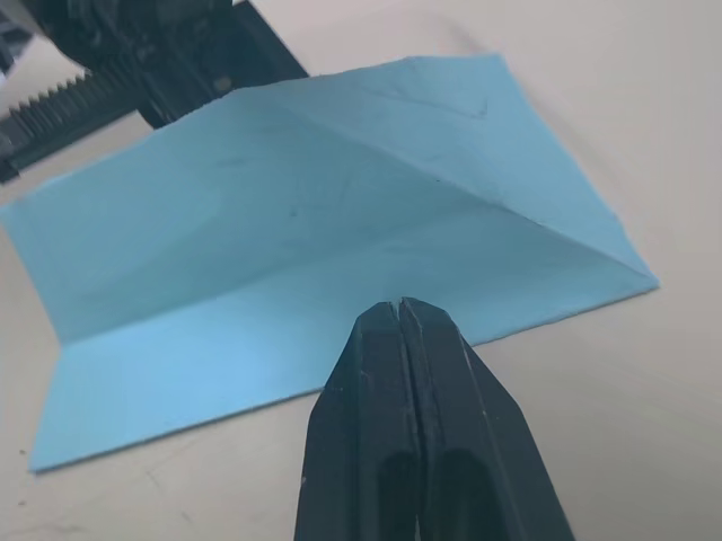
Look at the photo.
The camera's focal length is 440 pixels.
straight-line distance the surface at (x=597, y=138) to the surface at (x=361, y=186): 73 millimetres
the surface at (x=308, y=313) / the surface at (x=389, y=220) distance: 30 millimetres
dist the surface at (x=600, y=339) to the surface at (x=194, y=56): 114 millimetres
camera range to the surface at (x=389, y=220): 108 millimetres
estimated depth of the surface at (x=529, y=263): 102 millimetres
